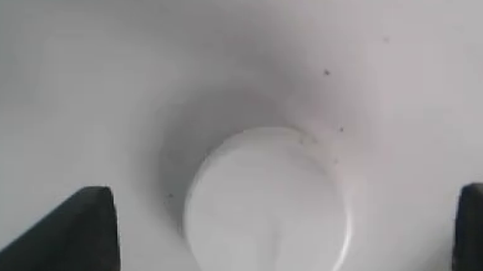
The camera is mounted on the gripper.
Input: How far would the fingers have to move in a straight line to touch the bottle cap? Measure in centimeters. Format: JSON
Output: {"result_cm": 3.5}
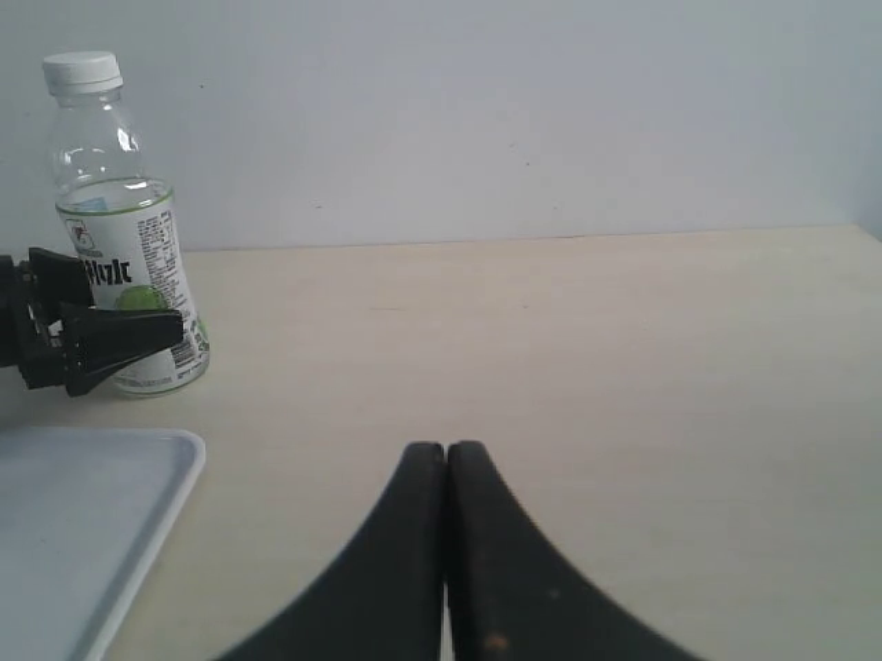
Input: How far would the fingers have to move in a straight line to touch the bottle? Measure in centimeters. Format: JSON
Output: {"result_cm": 35.7}
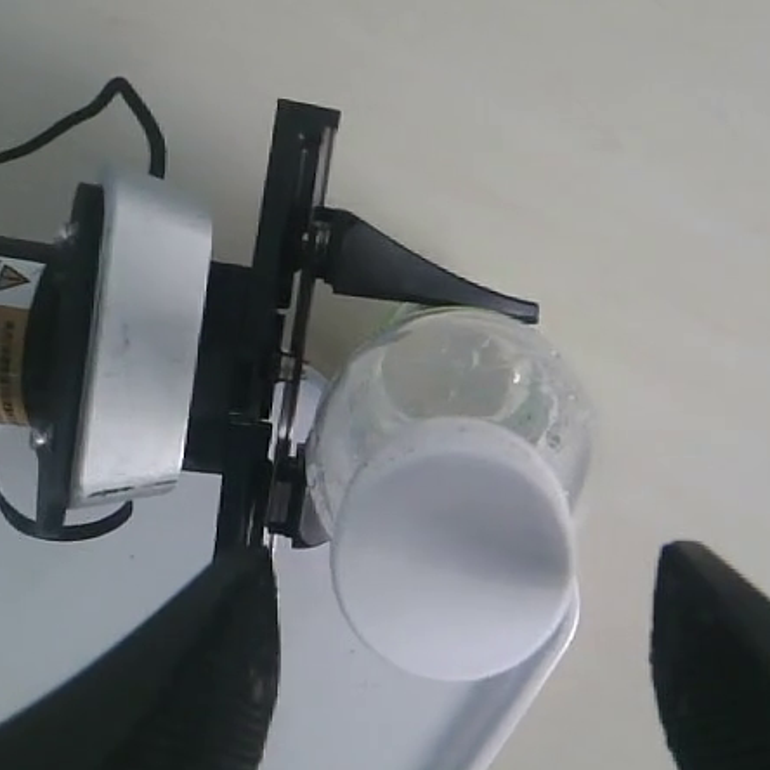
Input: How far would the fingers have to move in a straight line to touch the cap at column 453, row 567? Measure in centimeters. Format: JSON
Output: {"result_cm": 1.3}
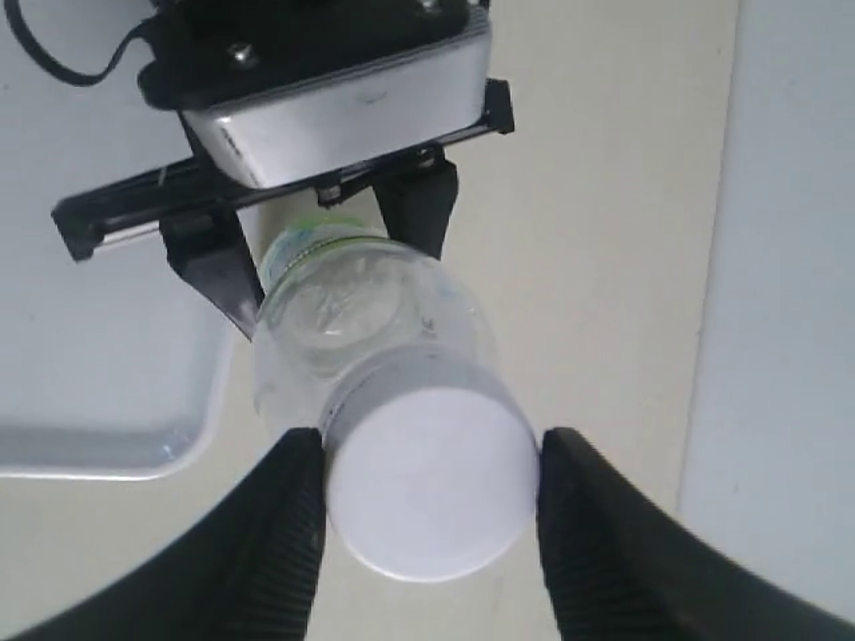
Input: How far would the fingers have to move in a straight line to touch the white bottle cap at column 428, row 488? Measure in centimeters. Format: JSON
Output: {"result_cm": 2.5}
